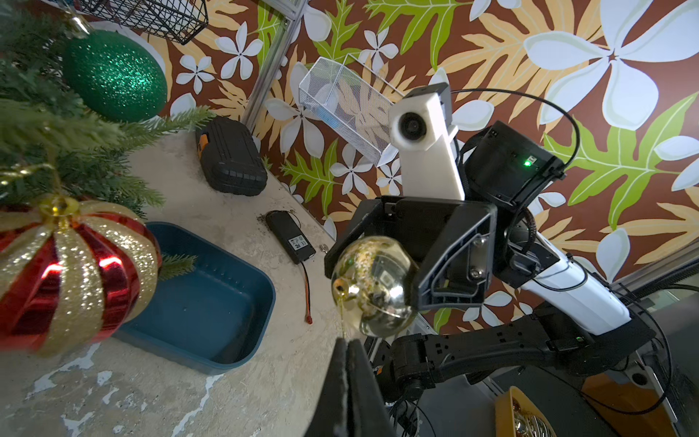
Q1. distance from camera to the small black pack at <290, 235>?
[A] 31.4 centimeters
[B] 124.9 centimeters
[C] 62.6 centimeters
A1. C

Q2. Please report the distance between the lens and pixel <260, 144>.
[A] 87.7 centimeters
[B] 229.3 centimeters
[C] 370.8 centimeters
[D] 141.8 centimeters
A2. A

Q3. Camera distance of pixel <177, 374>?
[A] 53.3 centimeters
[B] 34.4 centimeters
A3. B

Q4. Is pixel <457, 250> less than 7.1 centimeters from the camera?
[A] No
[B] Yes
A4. A

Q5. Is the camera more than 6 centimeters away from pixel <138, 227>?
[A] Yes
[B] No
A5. A

